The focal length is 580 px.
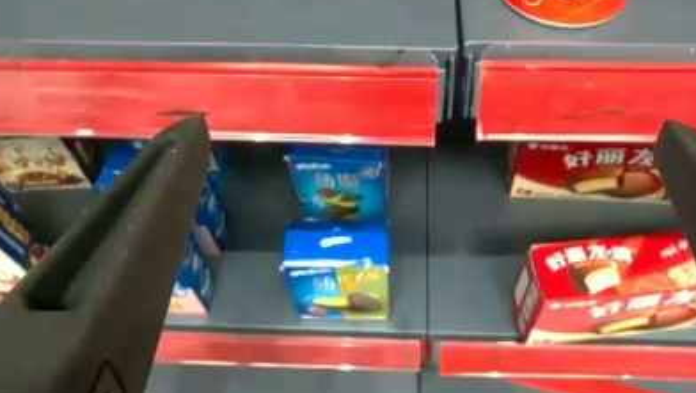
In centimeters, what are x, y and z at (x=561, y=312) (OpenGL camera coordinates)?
(20.9, -11.2, -56.0)

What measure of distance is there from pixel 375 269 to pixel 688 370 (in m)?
0.370

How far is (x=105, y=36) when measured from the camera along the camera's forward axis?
11.20 inches

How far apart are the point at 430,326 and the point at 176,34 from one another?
0.450m

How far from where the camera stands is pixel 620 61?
0.892 feet

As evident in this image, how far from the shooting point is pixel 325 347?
0.639 m

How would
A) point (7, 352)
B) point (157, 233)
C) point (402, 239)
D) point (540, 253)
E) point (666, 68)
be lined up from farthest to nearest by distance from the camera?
1. point (402, 239)
2. point (540, 253)
3. point (666, 68)
4. point (157, 233)
5. point (7, 352)

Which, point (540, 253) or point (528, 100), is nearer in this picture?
point (528, 100)

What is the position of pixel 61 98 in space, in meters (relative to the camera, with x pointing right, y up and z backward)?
(-0.138, 0.048, -0.292)

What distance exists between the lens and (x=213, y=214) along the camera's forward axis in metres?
0.656

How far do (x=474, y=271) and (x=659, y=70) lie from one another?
423mm

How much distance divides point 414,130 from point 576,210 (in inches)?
18.78

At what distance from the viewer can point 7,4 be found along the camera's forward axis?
0.304 meters

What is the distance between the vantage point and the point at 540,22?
27.5 cm

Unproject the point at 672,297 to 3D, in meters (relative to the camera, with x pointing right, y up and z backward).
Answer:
(0.327, -0.102, -0.570)

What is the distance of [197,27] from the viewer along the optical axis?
0.935 feet

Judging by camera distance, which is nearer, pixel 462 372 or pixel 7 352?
pixel 7 352

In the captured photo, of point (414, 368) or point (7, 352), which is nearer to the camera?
point (7, 352)

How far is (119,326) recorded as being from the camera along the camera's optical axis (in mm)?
88

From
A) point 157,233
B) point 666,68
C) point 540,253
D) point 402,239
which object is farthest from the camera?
point 402,239

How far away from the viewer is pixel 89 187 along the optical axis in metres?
0.727

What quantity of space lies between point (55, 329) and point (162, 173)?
0.035 metres

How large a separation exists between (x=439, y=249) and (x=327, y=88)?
1.438 feet
